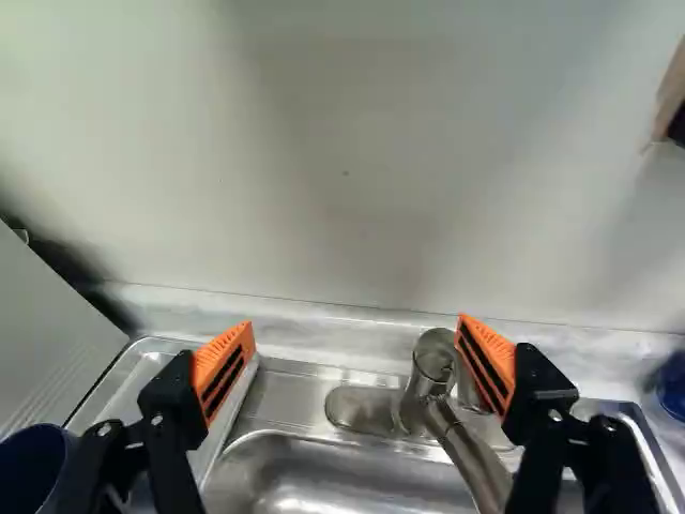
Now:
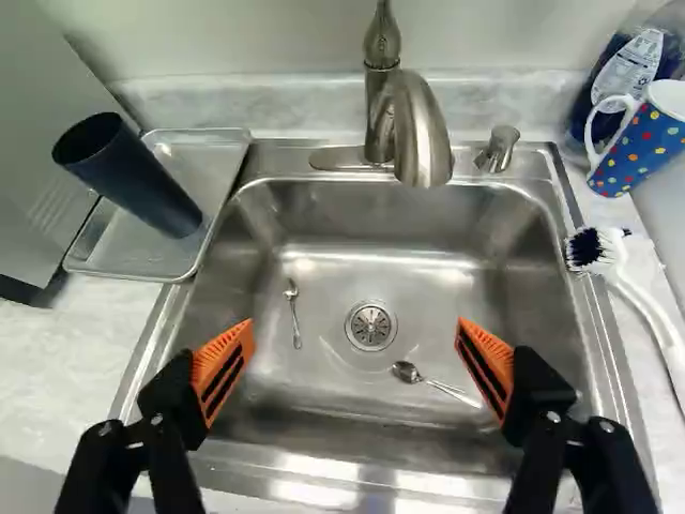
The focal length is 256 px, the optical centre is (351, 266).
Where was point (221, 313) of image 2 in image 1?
out of view
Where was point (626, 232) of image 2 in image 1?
out of view
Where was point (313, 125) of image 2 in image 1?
[334, 350]
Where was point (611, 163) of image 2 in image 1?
out of view
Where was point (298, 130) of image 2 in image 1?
[316, 351]
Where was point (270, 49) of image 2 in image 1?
[296, 285]
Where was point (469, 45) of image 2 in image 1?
[530, 307]
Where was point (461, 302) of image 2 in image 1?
out of view
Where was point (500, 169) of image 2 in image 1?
hidden
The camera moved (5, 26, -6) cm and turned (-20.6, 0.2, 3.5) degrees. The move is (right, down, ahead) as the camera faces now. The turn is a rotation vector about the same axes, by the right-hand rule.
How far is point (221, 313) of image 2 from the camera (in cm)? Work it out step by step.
Match in image 1: out of view, so can't triangulate
Depth by eye: about 44.0 cm
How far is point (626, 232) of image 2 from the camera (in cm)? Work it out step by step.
Match in image 1: out of view, so can't triangulate
Depth by eye: about 32.1 cm
